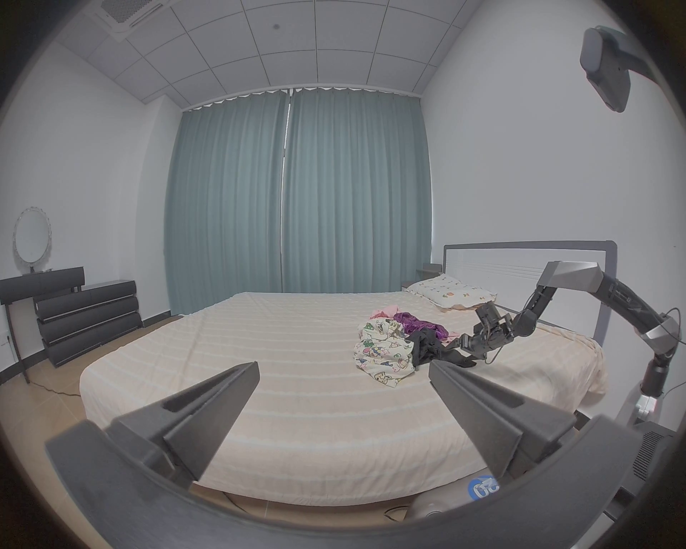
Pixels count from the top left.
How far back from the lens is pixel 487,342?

0.398 metres

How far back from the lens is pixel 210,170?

1.757 metres

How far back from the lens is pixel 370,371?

0.506 metres

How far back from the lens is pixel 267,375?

0.490 metres

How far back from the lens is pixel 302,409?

0.374 metres

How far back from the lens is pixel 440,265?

1.811 metres

